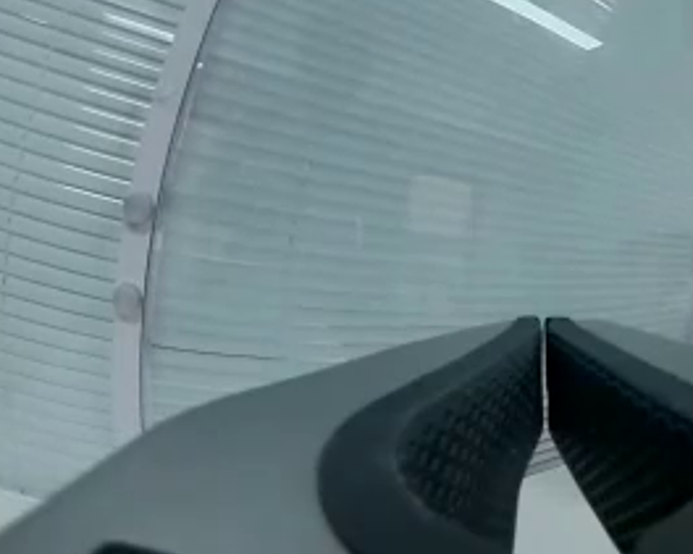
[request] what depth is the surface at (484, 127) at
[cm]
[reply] It's 52.4 centimetres away.
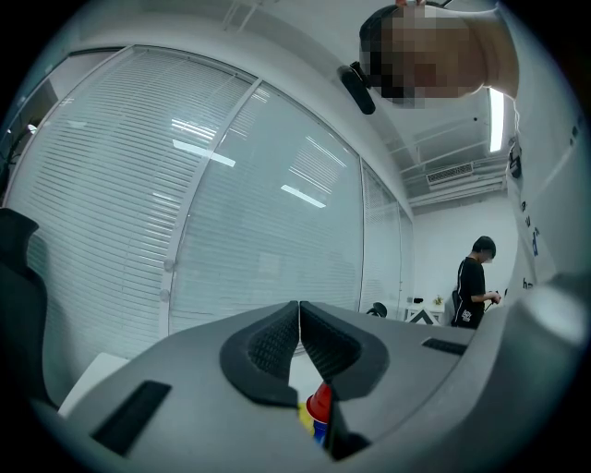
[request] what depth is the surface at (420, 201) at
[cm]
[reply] It's 212.6 centimetres away.
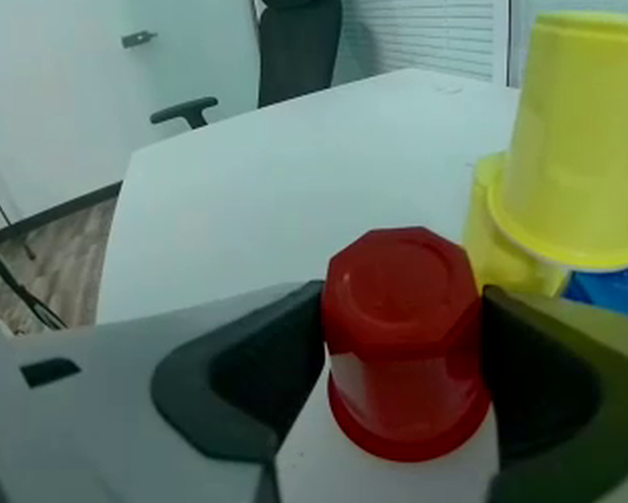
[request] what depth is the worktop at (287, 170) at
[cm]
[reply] It's 33.8 centimetres away.
